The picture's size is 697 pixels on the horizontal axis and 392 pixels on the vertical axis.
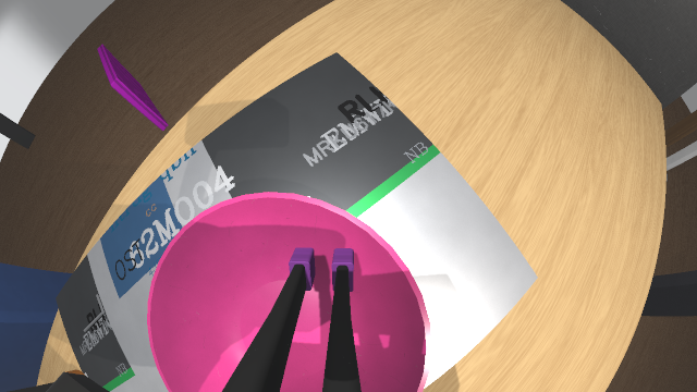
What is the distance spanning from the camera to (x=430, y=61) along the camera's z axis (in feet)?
0.715

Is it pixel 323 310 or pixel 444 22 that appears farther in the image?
pixel 444 22

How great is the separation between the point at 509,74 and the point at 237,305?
0.321 metres

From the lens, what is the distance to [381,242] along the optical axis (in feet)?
0.412

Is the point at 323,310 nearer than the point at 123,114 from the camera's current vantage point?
Yes

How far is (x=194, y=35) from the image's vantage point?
4.184ft

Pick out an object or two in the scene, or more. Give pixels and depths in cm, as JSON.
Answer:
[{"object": "hex key", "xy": [98, 316], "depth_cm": 15.3}, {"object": "bowl", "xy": [246, 278], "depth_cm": 16.3}]

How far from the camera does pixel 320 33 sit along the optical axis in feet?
0.761

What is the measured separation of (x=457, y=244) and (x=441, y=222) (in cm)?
2.0

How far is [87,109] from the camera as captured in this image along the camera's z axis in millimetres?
1190

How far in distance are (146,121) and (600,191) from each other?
5.575 feet

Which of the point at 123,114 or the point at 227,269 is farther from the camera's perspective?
the point at 123,114

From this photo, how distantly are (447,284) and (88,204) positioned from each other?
1.772 m

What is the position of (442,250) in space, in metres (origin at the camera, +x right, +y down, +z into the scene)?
(0.065, 0.038, 0.170)

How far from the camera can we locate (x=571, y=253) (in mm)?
164

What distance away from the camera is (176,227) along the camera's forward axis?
0.180 meters

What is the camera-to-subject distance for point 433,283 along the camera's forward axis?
0.165 meters

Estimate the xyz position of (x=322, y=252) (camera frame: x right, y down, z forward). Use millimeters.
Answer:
(-16, 34, 156)
